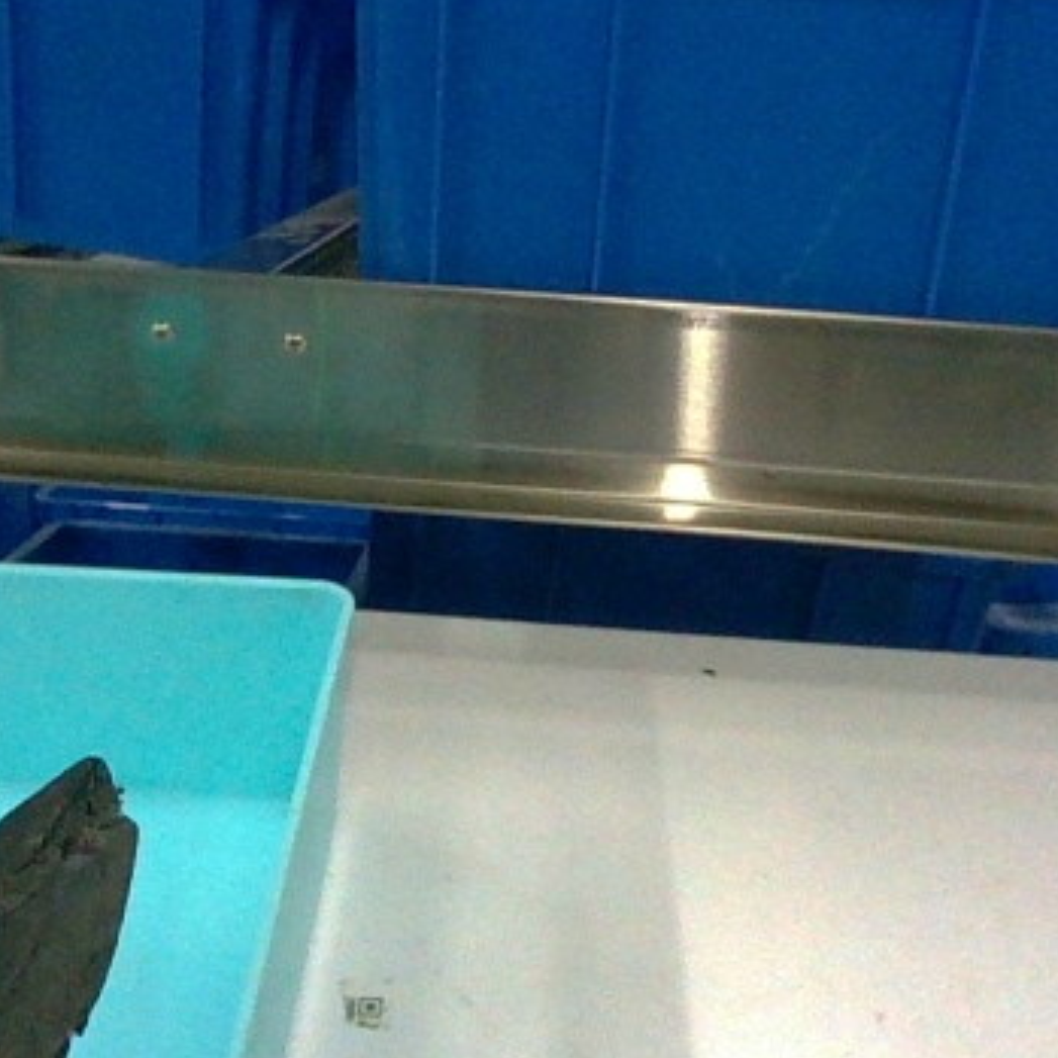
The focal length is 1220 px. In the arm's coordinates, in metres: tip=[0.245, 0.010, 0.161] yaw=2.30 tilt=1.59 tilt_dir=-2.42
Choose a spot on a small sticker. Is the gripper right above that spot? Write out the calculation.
Small sticker: at (365, 1007)
Where the gripper would land: below the picture
Gap right in the picture ≈ -0.053 m
Gap up in the picture ≈ 0.199 m
Picture right, in the arm's axes = (cos(yaw), sin(yaw)) = (cos(2.30), sin(2.30)) = (-0.666, 0.746)
Picture up, in the arm's axes = (-sin(yaw), cos(yaw)) = (-0.746, -0.666)
Move = gap right × picture right + gap up × picture up = -0.053 × (-0.666, 0.746) + 0.199 × (-0.746, -0.666) = (-0.113, -0.172) m
Goal = tip + move = (0.245, 0.010) + (-0.113, -0.172) = (0.132, -0.162) m
Length of the move = √((-0.113)² + (-0.172)²) = 0.206 m
Lined up (within 0.02 m)? 0.206 ≥ 0.02, so no
